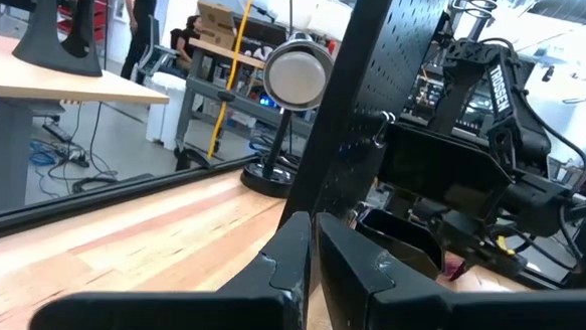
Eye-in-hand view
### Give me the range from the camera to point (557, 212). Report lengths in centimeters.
Roughly 44.7 centimetres.

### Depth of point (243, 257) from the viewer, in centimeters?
Approximately 43.9 centimetres.

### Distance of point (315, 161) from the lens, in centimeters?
Its depth is about 19.3 centimetres.

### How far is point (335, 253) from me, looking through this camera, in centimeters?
8.2 centimetres.

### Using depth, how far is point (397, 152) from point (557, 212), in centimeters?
~29.7 centimetres

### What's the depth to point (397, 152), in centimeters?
It's 32.1 centimetres away.

